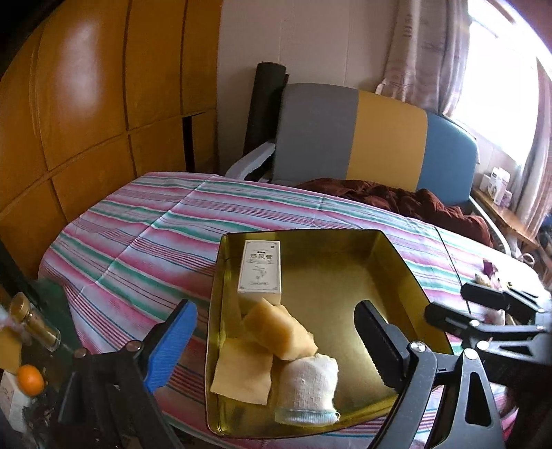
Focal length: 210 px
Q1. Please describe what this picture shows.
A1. An open olive-coloured container holding a white box and several other items rests on a striped cloth, with robotic gripper parts in the foreground and a grey, yellow and blue panel behind it.

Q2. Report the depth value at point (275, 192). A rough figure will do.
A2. 545 millimeters

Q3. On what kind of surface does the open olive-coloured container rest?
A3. A striped cloth

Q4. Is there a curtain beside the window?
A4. Yes, there is.

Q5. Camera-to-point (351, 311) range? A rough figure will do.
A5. 277 millimeters

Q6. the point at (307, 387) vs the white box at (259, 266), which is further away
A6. the white box

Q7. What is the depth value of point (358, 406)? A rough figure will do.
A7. 173 millimeters

